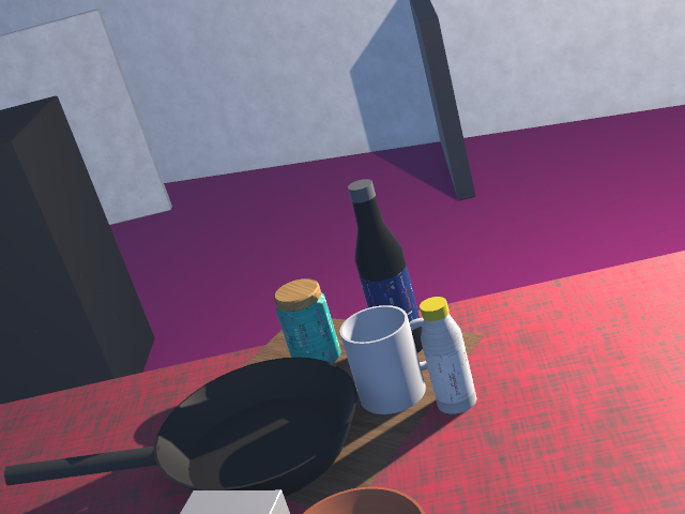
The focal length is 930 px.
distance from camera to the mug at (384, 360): 1.047 metres
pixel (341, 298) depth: 2.736 metres
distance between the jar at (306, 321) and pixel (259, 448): 0.172 metres
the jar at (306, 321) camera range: 1.162 metres
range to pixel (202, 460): 1.083 metres
